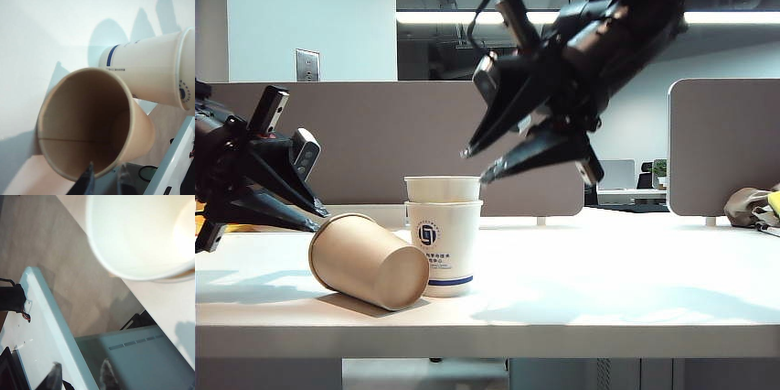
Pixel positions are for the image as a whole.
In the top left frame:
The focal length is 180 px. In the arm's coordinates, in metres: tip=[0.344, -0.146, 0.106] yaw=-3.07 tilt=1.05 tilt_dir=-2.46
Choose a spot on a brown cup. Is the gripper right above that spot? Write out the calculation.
Brown cup: at (89, 126)
Where the gripper would land: (45, 152)
Gap right in the image ≈ 0.052 m
Gap up in the image ≈ 0.010 m
Image right, in the arm's axes = (cos(yaw), sin(yaw)) = (cos(-3.07), sin(-3.07)) = (-0.997, -0.072)
Image up, in the arm's axes = (-sin(yaw), cos(yaw)) = (0.072, -0.997)
Move = gap right × image right + gap up × image up = 0.052 × (-0.997, -0.072) + 0.010 × (0.072, -0.997) = (-0.051, -0.014) m
Goal = tip + move = (0.344, -0.146) + (-0.051, -0.014) = (0.293, -0.160) m
Length of the move = √((-0.051)² + (-0.014)²) = 0.053 m
Lined up (within 0.02 m)? 0.053 ≥ 0.02, so no
